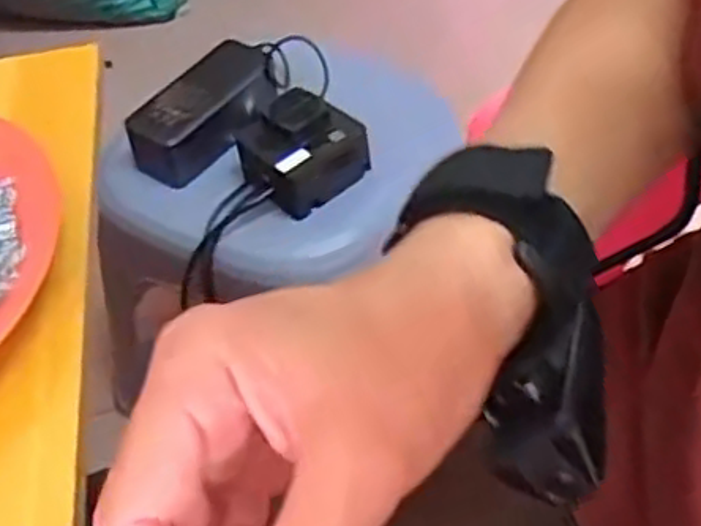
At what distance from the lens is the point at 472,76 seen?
6.232 ft

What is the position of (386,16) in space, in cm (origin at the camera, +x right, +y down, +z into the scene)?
(7.2, -50.7, 179.4)

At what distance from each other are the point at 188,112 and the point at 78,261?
0.32 meters

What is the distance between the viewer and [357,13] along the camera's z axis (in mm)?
1759

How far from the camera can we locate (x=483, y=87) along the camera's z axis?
1928 millimetres

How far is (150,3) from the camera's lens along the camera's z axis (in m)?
1.34

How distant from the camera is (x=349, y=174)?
26.66 inches

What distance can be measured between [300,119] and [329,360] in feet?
1.50

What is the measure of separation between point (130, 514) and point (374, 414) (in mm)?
60

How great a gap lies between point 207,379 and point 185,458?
0.02 meters

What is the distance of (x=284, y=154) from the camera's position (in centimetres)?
64.8

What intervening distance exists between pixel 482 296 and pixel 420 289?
1.9cm

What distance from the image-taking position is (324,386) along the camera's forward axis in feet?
0.72

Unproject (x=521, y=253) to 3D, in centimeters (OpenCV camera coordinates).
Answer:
(4.8, -0.4, 25.6)

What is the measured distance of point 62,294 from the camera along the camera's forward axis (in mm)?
374

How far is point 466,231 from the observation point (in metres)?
0.25

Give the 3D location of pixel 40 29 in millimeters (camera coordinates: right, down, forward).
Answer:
(-486, -366, 1341)
